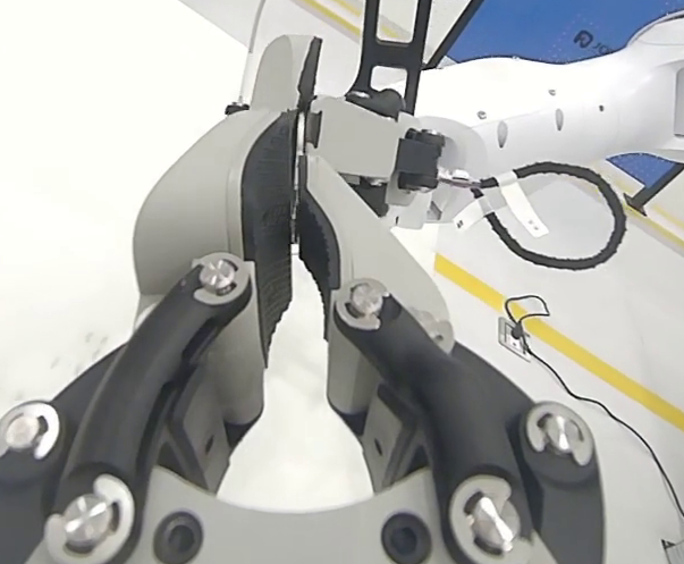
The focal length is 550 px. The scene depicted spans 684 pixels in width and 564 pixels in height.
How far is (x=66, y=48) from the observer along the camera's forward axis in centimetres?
49.6

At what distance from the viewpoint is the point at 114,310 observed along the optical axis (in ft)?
1.212

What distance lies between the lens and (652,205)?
11.598ft

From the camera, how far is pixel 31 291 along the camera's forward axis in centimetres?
34.2

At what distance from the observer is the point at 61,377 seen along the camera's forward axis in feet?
1.068

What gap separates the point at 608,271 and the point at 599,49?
1196mm

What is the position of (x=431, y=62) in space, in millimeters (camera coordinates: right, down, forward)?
(538, -1272, 3051)

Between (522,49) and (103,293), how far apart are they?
3.048 metres

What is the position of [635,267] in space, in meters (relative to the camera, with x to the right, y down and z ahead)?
(1.450, -0.075, 2.791)

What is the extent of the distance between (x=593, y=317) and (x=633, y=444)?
0.544 meters

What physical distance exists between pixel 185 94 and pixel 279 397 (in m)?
0.345

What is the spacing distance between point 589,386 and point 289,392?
5.850ft

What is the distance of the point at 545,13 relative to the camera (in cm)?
272.0

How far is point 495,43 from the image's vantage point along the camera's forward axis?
2898 millimetres

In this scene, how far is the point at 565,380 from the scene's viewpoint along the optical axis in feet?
6.288

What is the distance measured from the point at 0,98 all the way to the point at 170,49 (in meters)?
0.237

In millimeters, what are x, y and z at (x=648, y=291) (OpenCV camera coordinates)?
(1438, 39, 2676)

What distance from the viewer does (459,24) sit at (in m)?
2.836
